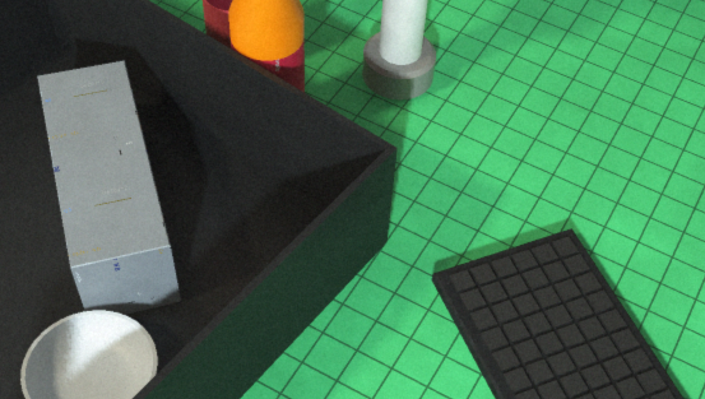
The box at pixel (107, 191) appears at a camera distance of seventy-five centimetres.
Relative to the camera, pixel (139, 8) is deeper than pixel (261, 275) by seventeen centimetres.
Relative to the camera, the bowl at pixel (87, 369) sits at a depth of seventy-four centimetres.
